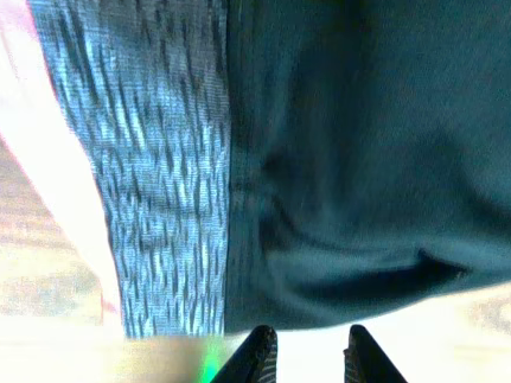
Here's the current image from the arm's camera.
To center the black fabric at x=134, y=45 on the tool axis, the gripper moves 0.036 meters left and 0.067 meters up.
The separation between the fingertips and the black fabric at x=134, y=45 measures 0.079 meters.
